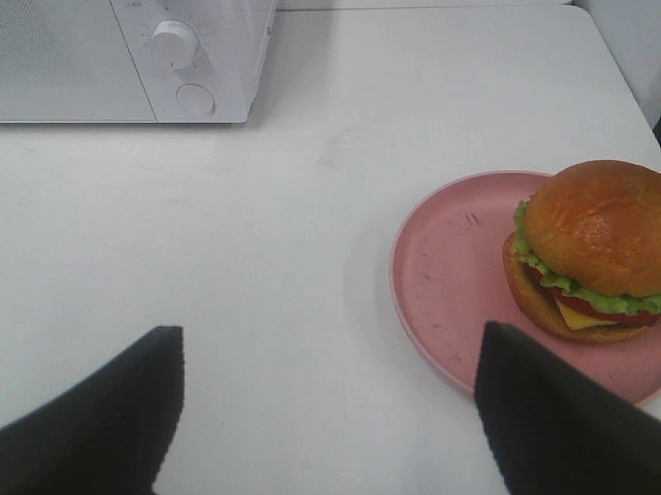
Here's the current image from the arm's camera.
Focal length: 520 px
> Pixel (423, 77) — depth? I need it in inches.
22.7 in
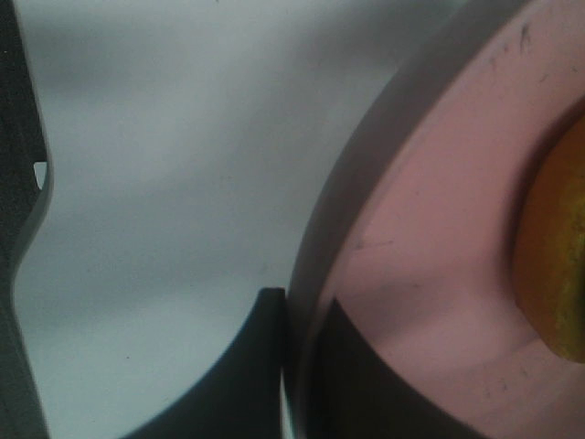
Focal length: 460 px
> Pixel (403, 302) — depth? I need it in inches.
4.9 in
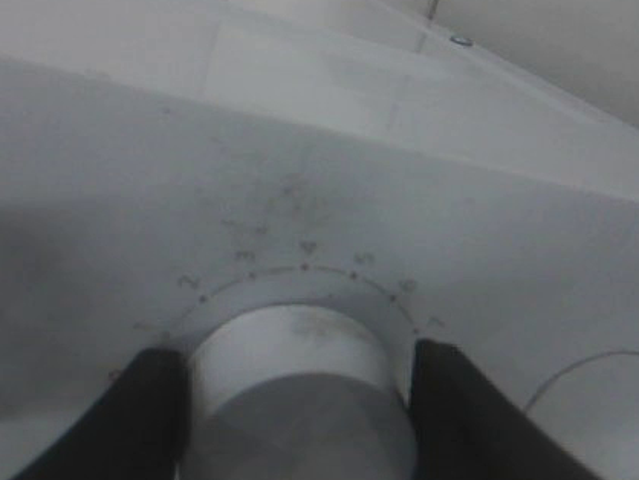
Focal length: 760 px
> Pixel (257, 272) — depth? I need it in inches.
4.5 in
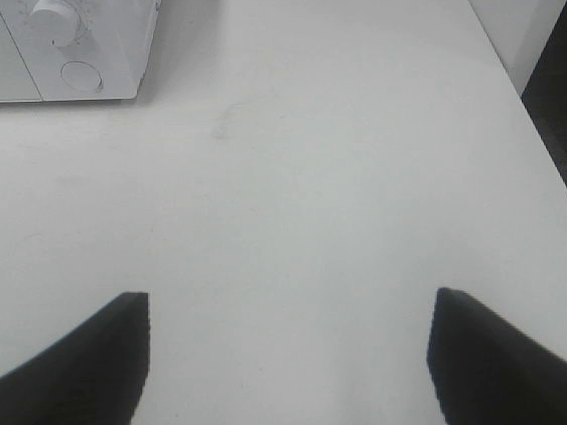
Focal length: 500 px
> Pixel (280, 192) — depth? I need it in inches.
17.3 in
